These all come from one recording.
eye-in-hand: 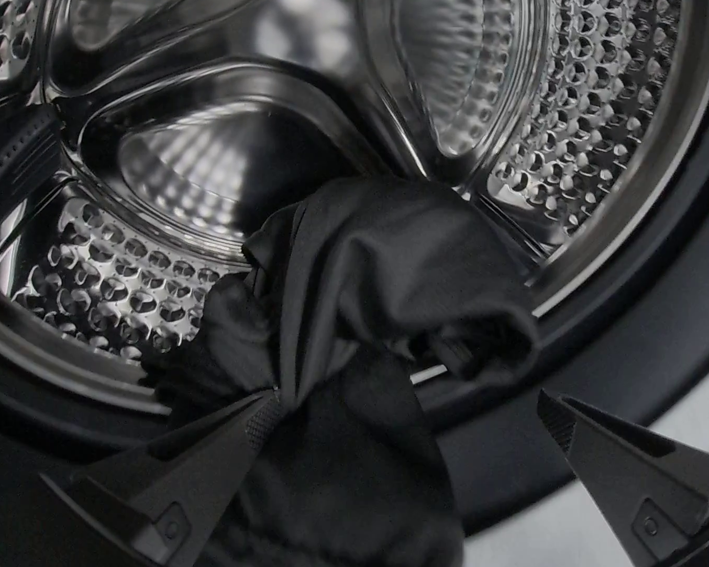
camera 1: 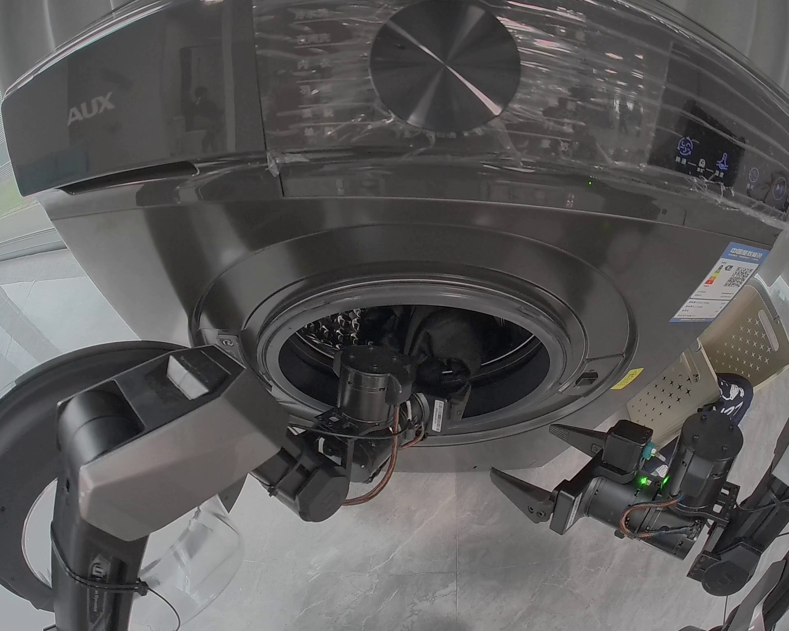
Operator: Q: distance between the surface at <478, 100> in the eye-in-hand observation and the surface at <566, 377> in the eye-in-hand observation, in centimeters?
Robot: approximately 29.2 centimetres
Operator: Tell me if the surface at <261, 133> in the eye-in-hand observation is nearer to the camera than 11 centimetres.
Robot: no
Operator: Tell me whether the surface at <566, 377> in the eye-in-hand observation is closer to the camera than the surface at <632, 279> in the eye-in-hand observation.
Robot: no
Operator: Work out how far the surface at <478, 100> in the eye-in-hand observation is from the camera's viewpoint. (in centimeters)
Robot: approximately 24.1 centimetres
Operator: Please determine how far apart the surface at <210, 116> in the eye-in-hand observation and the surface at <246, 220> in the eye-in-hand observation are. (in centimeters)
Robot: approximately 12.1 centimetres
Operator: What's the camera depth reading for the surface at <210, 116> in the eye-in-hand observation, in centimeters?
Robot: approximately 20.7 centimetres
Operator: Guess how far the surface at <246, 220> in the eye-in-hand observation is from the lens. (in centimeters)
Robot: approximately 30.2 centimetres
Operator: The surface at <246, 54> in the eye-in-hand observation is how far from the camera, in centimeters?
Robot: approximately 16.8 centimetres
